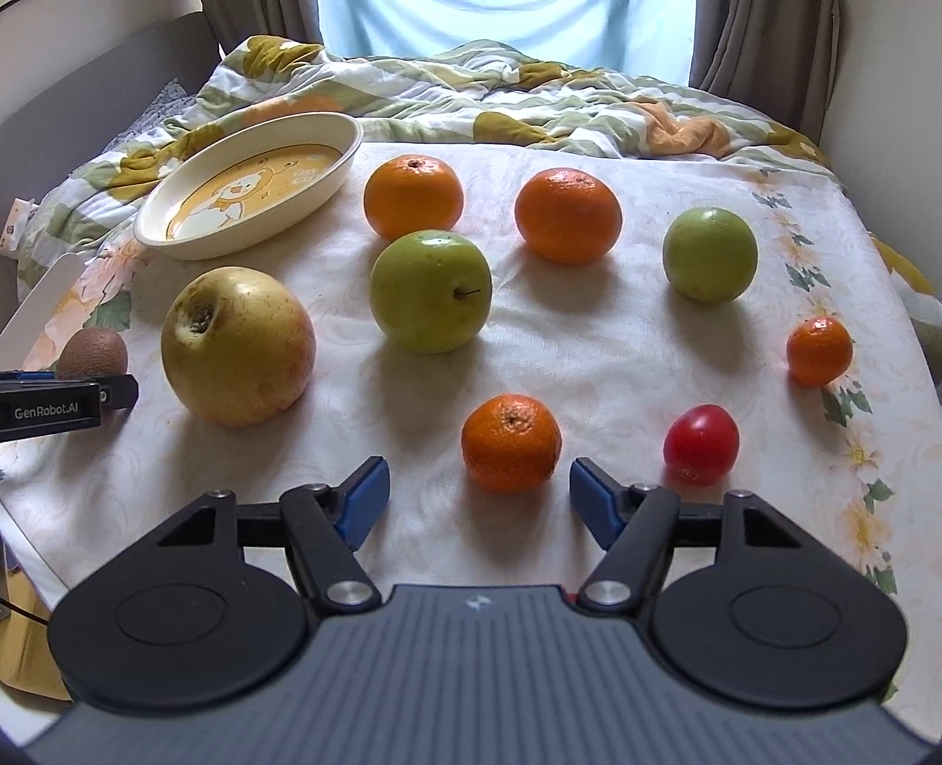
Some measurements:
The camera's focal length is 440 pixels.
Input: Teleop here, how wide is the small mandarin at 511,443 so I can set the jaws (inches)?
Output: 1.4 inches.
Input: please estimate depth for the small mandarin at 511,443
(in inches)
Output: 5.6 inches.
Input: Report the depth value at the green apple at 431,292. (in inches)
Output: 6.6 inches.
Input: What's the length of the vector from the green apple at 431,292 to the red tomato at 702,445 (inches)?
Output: 4.6 inches.
